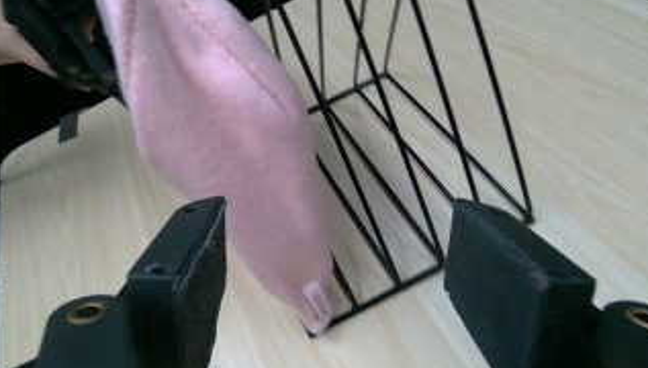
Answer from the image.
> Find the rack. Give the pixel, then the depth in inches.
(413,105), 15 in
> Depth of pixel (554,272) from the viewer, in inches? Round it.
3 in.
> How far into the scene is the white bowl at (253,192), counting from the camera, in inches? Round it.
Not in frame.
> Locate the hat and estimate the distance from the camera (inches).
(209,125), 7 in
